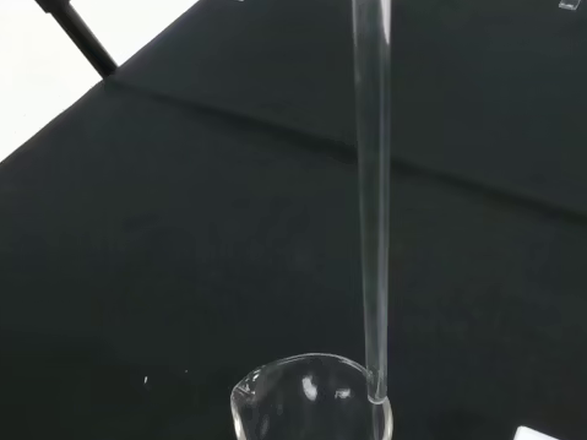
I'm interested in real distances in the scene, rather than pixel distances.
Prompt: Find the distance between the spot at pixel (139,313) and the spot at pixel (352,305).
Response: 5.5 in

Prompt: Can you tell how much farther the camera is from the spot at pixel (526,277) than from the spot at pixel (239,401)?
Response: 6.6 in

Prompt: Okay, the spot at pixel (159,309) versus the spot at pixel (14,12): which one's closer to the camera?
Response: the spot at pixel (159,309)

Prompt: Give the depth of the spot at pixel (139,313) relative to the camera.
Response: 19.4 in

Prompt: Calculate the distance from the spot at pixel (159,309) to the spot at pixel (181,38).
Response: 13.2 in

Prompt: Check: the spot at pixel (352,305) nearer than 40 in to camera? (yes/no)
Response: yes

